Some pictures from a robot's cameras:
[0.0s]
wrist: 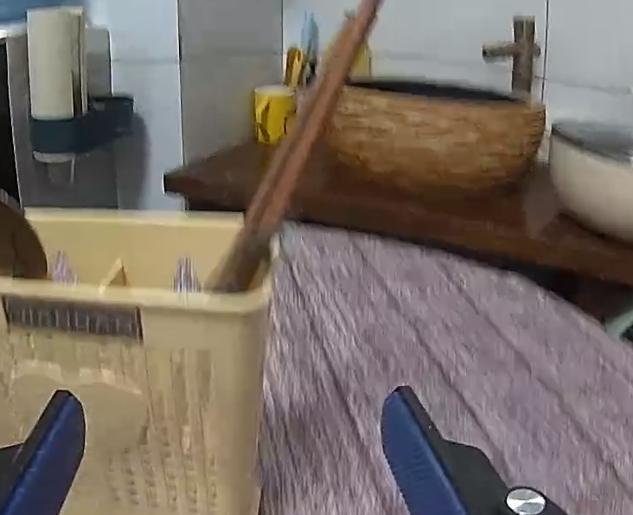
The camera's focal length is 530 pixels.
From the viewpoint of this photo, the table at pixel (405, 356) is 40.2 cm away.
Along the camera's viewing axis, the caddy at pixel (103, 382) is 17.2 cm out.
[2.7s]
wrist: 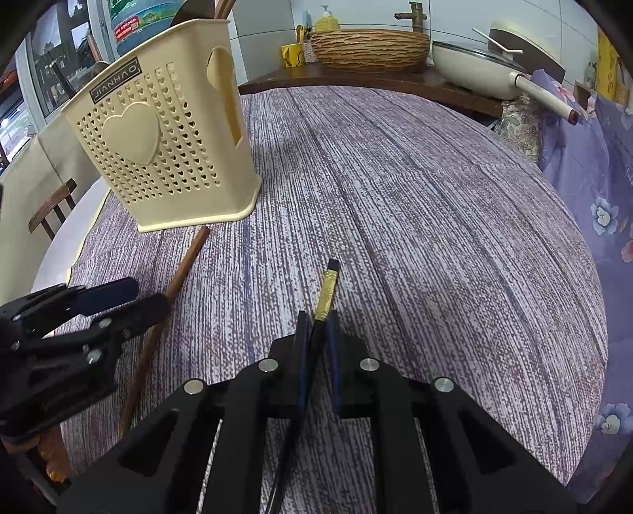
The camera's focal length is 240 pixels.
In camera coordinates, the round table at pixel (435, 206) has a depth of 17.5 cm.
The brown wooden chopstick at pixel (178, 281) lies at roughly 15.2 cm from the camera.
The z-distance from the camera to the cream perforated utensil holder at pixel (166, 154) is 13.6 cm.
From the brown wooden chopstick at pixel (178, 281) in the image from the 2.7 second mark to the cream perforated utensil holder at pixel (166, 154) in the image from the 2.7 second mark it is 9.0 cm.
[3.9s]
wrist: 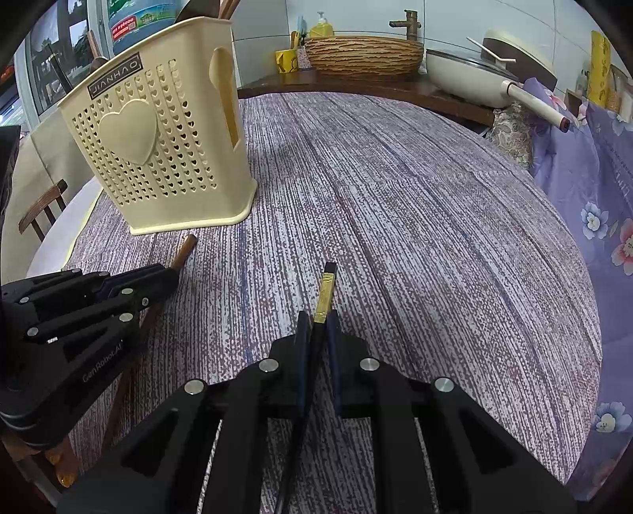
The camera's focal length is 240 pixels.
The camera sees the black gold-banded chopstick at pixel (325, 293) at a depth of 13.7 cm.
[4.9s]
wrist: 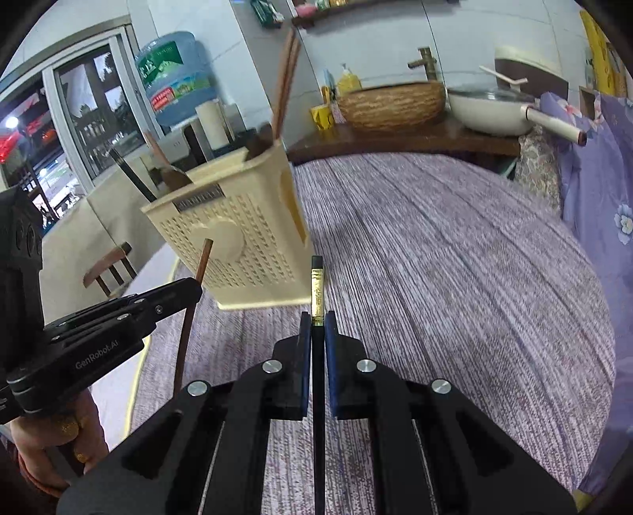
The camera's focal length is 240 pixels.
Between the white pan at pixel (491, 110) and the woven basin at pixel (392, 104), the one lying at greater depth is the woven basin.
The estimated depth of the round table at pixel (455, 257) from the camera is 23.3 cm.
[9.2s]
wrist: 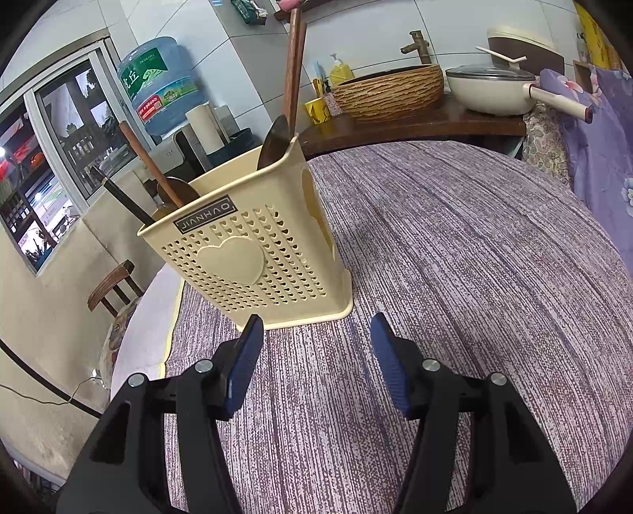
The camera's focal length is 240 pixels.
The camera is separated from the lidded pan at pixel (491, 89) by 35.7 cm.
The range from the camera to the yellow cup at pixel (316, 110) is 87.6 cm.
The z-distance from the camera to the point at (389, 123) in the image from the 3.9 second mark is 30.6 cm.
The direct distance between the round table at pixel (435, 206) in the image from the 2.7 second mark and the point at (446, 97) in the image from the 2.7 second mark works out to 49.3 cm.
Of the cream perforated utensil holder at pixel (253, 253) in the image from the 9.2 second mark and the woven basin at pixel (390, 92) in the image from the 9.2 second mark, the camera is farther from the woven basin.
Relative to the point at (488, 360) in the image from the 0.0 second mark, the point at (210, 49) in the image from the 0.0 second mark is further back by 49.8 cm.
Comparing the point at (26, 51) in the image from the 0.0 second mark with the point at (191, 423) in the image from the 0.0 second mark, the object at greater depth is the point at (26, 51) in the image from the 0.0 second mark.
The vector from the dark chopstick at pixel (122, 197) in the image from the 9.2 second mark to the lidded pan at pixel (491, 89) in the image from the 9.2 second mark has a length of 70.4 cm.
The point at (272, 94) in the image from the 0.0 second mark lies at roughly 104.9 cm from the camera.
